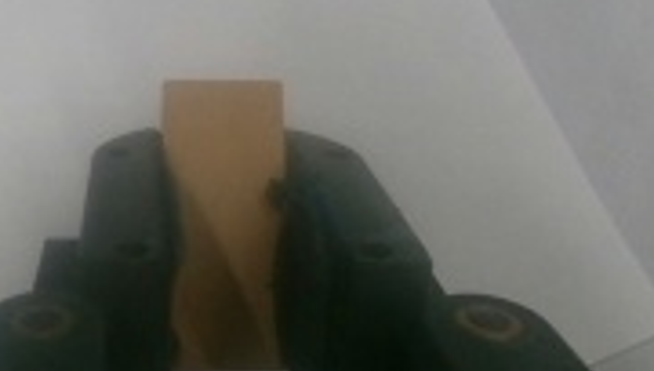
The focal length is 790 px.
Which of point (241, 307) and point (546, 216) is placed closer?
point (241, 307)

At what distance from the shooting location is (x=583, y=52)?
137 mm

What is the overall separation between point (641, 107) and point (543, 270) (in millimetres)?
32

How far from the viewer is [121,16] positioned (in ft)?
0.397

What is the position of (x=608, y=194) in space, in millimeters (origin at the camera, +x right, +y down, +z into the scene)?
(41, 1, 131)

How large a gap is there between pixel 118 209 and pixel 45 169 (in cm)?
3.7

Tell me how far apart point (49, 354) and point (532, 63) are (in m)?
0.095

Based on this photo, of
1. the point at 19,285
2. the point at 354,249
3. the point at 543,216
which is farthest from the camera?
the point at 543,216

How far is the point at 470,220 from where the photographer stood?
4.90 inches

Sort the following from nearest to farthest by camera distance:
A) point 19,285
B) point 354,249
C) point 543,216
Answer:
1. point 354,249
2. point 19,285
3. point 543,216

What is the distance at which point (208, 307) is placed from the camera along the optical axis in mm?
93

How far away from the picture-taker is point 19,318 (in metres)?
0.068

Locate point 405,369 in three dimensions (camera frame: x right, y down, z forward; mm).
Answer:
(7, 17, 78)

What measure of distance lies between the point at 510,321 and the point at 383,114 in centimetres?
5.5

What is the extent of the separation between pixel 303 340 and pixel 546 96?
6.7 centimetres

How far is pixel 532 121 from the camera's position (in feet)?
0.430

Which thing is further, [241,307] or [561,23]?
[561,23]

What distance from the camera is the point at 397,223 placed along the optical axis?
8.3 centimetres

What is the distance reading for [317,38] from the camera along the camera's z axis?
127mm

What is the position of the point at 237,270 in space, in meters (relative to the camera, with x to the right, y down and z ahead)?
(-0.011, 0.010, 0.094)

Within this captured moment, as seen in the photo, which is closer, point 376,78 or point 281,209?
point 281,209

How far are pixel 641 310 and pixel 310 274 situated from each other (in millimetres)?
64

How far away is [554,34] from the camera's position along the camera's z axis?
0.447 feet
